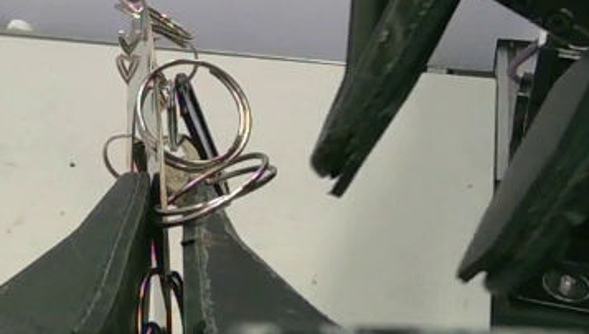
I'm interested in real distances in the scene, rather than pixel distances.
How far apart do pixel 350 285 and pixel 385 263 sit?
3.5cm

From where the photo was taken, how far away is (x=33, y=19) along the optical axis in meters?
0.954

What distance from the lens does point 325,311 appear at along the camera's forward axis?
0.501m

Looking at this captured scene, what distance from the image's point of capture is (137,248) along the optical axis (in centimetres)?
10.3

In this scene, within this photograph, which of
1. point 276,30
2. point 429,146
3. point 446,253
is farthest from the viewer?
point 276,30

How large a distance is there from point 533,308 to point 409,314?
8.1 cm

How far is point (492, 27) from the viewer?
2.707 ft

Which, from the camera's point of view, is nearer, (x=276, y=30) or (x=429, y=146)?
(x=429, y=146)

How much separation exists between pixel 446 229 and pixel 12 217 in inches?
13.86

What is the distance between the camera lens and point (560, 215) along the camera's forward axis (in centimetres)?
12.3

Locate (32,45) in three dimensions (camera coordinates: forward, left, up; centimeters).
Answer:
(86.5, 33.3, 15.3)

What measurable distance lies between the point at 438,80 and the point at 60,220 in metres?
0.419

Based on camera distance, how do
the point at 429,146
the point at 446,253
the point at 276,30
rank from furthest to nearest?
1. the point at 276,30
2. the point at 429,146
3. the point at 446,253

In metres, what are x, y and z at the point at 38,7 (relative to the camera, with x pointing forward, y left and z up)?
(0.942, 0.355, 0.220)

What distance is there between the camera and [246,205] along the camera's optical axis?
59.7 centimetres

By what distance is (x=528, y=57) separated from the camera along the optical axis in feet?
2.625

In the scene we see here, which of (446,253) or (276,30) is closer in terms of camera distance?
(446,253)

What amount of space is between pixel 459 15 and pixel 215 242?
768mm

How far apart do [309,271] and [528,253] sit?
16.36 inches

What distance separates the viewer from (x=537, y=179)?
0.125m

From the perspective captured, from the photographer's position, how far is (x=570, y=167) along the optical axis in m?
0.122

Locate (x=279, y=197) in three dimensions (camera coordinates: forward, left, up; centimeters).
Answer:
(60.7, 1.4, -2.5)
